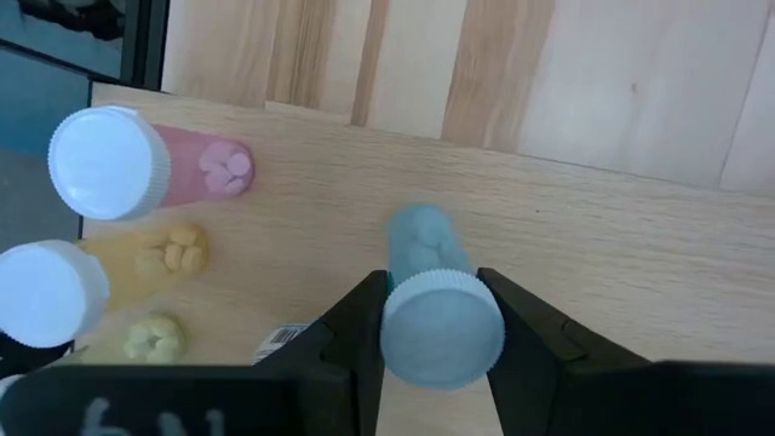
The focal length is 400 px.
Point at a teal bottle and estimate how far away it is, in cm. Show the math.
Position in the image: (432, 302)
Edge pixels: (391, 294), (496, 302)
Span in the image = sqrt((496 - 391)^2 + (302 - 294)^2) = 105 px
Real span ≈ 2.2 cm
Depth = focal length * real span / span in the image = 400 * 2.2 / 105 = 8.4 cm
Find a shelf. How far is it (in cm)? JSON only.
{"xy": [678, 279], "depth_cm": 14.4}
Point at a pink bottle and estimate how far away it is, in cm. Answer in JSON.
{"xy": [144, 166], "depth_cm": 9.0}
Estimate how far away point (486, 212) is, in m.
0.146
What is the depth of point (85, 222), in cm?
15.7
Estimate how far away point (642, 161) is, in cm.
18.2
